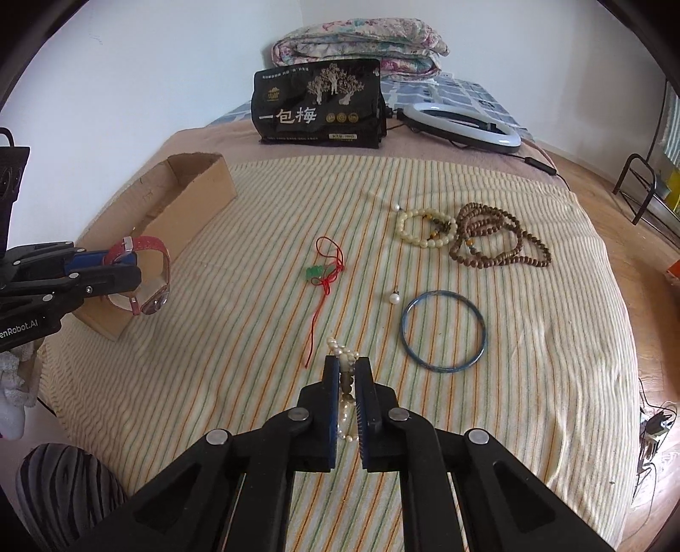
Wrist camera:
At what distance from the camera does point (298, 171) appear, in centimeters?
33.4

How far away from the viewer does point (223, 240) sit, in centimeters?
26.4

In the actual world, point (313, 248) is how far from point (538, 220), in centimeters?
27.5

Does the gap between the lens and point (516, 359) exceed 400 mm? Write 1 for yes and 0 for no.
0

